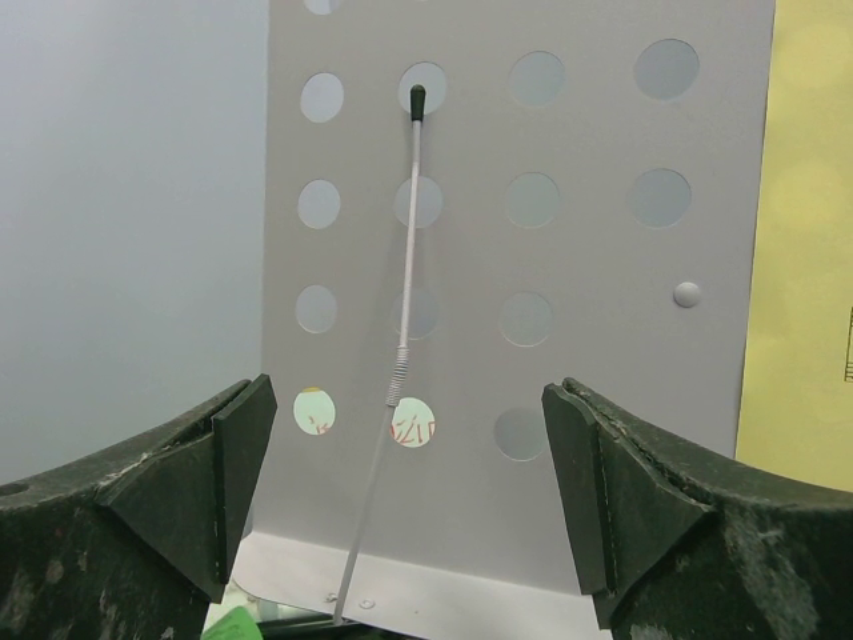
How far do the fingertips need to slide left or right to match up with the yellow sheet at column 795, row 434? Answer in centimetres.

12.2 right

